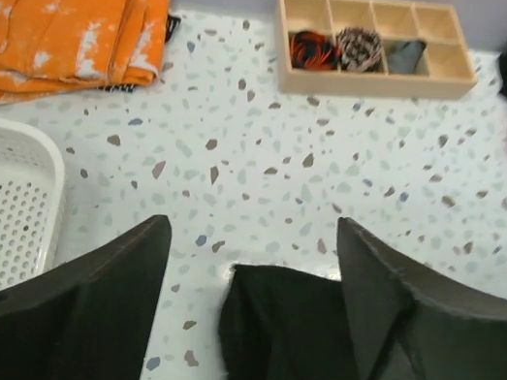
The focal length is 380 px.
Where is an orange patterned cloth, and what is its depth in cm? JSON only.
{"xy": [50, 23], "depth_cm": 50.0}
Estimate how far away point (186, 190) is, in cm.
49.8
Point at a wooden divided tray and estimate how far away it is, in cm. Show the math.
Position in the image: (445, 74)
Edge pixels: (277, 41), (466, 48)
Span in pixels = √((466 - 277)² + (48 - 41)²) = 189 px
Real span ≈ 31.5 cm
Distance from the camera = focal length × real span / span in pixels = 380 × 31.5 / 189 = 63.3 cm
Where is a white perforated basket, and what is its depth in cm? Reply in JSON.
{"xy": [10, 164], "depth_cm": 45.9}
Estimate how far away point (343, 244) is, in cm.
13.3
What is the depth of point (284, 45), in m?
0.559
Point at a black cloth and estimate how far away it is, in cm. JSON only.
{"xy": [283, 331], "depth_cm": 43.1}
